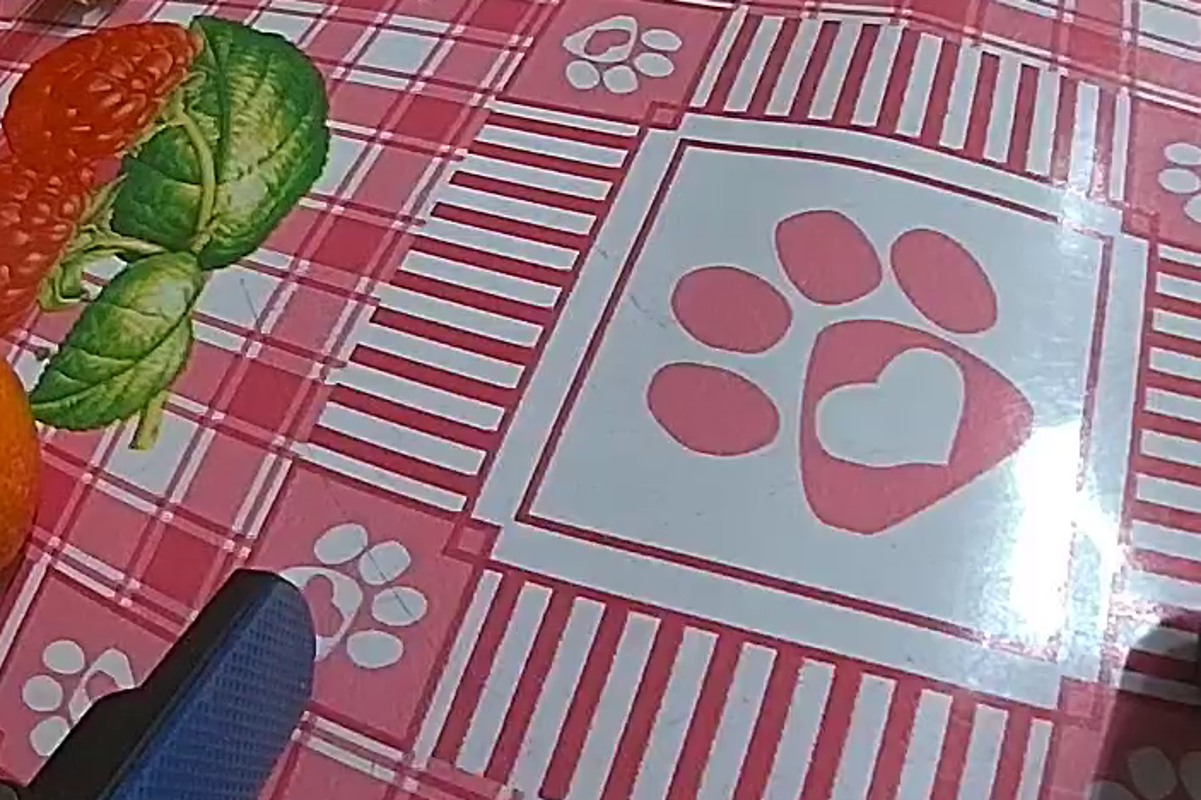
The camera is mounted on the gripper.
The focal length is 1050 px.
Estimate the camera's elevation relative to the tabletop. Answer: 11.4 cm
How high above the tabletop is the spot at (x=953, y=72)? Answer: 0.0 cm
